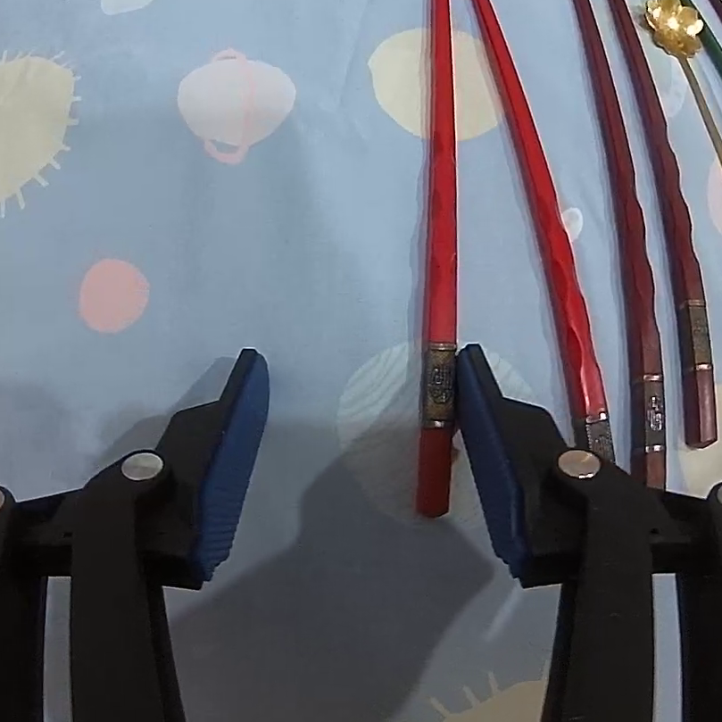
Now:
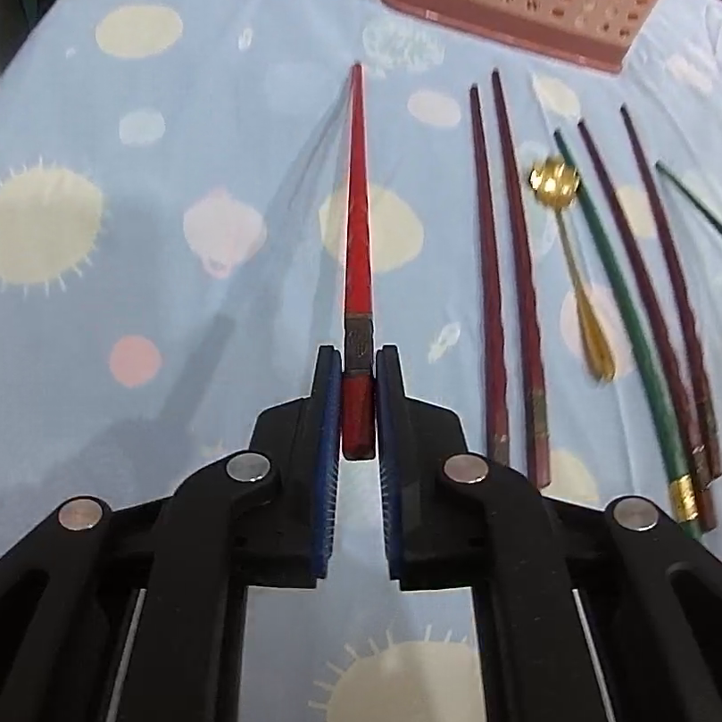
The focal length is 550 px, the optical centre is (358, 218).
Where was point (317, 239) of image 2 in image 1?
[368, 98]
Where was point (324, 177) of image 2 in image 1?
[372, 21]
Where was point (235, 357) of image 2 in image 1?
[254, 277]
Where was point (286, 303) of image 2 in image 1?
[328, 192]
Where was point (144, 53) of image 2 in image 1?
out of view
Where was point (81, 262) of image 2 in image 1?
[46, 169]
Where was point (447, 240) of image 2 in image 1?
[550, 93]
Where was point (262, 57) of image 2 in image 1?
out of view
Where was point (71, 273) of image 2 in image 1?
[34, 185]
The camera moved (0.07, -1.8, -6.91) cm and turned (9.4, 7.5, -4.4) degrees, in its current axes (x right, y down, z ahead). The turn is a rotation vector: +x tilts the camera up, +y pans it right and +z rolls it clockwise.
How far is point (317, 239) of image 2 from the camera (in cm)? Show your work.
In image 1: (368, 98)
Lens distortion: small
Without the rotation = (368, 98) rotated by (-9.4, -7.5, 4.4) degrees = (302, 188)
Disparity in y = 188 − 239 = -51 px
Pixels from centre = 188 − 218 = -30 px
Depth = (focal length × move down − pixels from centre × move ahead) / disparity = (550 × (-1.8) − (-30) × (-6.91)) / (-51) = (-990 − 207.3) / (-51) = -1197.3 / (-51) = 23.5 cm
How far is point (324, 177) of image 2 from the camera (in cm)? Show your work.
In image 1: (372, 21)
Lens distortion: too large to triangulate
Depth by eye ≈ 25.1 cm
